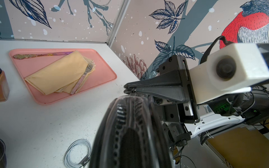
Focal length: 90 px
How far would I have to move to get from the spot at pixel (52, 80) to the spot at pixel (101, 69) in a straight line (inches)? Round it.
10

Estimate depth: the spot at pixel (238, 80). Answer in inches. Round it.
3

distance camera the spot at pixel (52, 80)
Answer in inches. Round it.
14

What's the depth to the spot at pixel (65, 142) (inches)? Round it.
11

Find the distance between the spot at pixel (101, 69) and the camera. Answer in inches. Round it.
22

Where along the depth axis is the spot at pixel (59, 154), counting from the camera (inches)? Round it.
10

Is the spot at pixel (214, 152) further back in the scene than the spot at pixel (43, 88)?
Yes.

Estimate how far the spot at pixel (214, 152) lies from the spot at pixel (59, 154) in the physical scene. Answer in inches. Round it.
35

